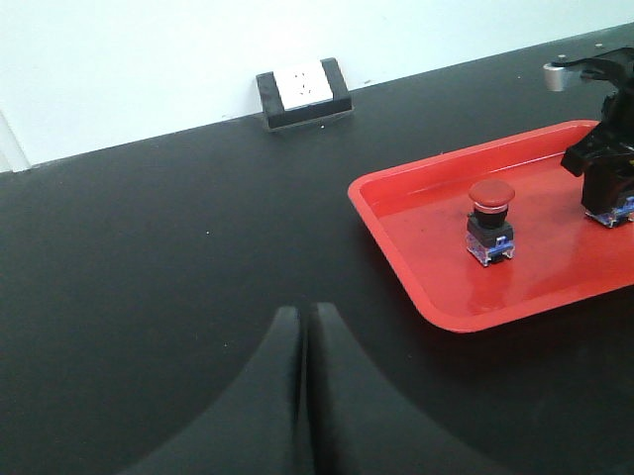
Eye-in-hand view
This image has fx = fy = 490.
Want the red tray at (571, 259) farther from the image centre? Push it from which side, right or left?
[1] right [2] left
2
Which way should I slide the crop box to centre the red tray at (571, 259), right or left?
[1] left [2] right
2
